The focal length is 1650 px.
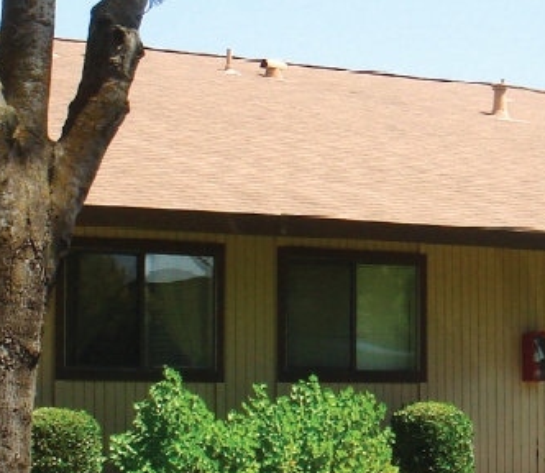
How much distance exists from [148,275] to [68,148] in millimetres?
9509

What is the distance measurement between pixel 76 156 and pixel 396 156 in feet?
42.5

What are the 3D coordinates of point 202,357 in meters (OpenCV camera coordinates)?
(-0.71, 1.23, 16.83)

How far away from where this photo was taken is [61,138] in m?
7.15

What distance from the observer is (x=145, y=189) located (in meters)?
16.0

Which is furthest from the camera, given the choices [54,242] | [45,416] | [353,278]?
[353,278]

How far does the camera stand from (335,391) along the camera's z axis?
57.2 feet

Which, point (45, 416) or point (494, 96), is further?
point (494, 96)

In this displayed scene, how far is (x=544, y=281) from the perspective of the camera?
18.6 metres

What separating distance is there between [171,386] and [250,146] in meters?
3.94

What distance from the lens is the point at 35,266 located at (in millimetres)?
6710

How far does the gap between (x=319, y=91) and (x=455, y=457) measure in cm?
737

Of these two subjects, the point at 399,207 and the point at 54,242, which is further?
the point at 399,207

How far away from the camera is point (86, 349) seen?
16278 millimetres

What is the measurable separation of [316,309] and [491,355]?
2.18 m

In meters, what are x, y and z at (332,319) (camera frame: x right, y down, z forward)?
(0.64, 0.88, 17.56)

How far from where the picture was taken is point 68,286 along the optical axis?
16.1 metres

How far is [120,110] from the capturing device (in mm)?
7310

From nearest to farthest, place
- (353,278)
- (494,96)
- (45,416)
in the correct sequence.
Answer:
(45,416) < (353,278) < (494,96)

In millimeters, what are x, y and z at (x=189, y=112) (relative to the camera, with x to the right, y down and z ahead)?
(-989, -1478, 19774)

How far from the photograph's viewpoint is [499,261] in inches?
726

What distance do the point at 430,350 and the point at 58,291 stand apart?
4.39m
